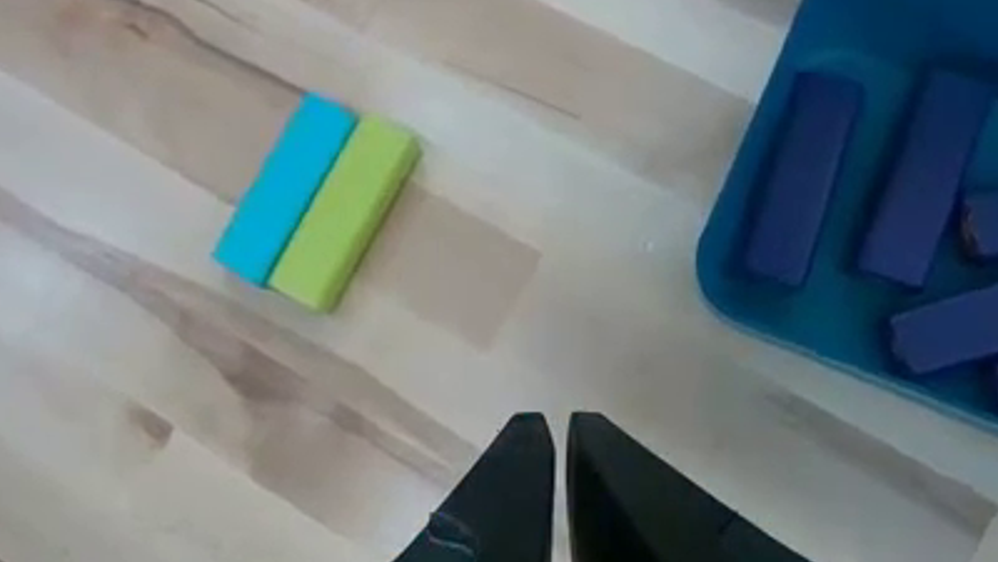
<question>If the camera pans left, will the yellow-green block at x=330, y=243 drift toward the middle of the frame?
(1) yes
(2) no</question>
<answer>(1)</answer>
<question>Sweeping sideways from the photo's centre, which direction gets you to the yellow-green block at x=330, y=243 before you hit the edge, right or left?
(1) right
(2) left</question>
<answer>(2)</answer>
